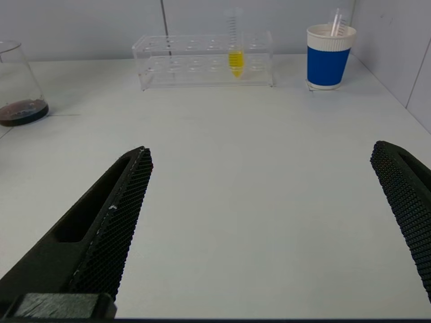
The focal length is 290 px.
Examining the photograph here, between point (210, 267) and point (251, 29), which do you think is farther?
point (251, 29)

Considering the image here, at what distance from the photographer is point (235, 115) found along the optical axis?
437mm

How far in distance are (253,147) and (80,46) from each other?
539 mm

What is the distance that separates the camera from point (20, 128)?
1.474 feet

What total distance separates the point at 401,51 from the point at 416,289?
37.3 centimetres

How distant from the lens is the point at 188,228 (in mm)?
271

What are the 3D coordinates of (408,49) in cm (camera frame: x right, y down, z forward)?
(28.4, -16.5, 40.8)

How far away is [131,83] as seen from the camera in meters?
0.56

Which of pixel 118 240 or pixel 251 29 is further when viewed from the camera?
pixel 251 29

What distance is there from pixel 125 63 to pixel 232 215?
50.5cm

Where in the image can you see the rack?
[201, 60]

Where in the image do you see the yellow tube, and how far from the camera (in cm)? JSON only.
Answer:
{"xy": [235, 58], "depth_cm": 50.2}

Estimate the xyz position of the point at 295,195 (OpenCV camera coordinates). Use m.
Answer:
(0.083, 0.035, 0.293)

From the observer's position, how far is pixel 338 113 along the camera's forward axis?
0.42 m

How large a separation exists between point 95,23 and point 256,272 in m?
0.65

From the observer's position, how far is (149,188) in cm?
31.7

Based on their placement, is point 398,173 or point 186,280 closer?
point 398,173

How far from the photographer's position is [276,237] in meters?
0.25

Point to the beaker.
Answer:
[10,85]

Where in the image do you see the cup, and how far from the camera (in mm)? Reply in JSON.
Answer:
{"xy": [328, 58], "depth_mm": 450}

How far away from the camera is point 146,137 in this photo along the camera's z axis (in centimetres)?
40.5
